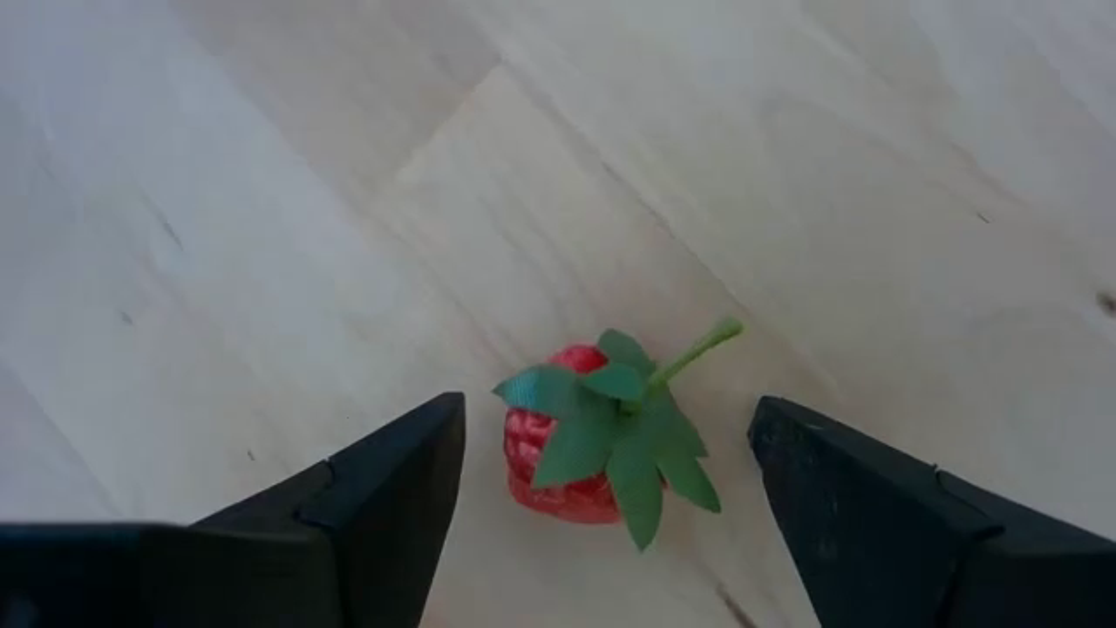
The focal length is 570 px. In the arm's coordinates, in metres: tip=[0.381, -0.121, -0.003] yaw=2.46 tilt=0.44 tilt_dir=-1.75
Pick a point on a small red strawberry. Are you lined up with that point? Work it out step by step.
Small red strawberry: at (602, 438)
Where the gripper would land: (615, 417)
Error right in the picture ≈ 0.001 m
Error up in the picture ≈ -0.001 m
Picture right, in the arm's axes = (cos(yaw), sin(yaw)) = (cos(2.46), sin(2.46)) = (-0.777, 0.630)
Picture up, in the arm's axes = (-sin(yaw), cos(yaw)) = (-0.630, -0.777)
Move = error right · picture right + error up · picture up = 0.001 · (-0.777, 0.630) + (-0.001) · (-0.630, -0.777) = (0.000, 0.001) m
New position = tip + move = (0.381, -0.121) + (0.000, 0.001) = (0.381, -0.120) m
Distance to move = √(0.000² + 0.001²) = 0.001 m
Lined up (within 0.02 m)? 0.001 < 0.02, so yes
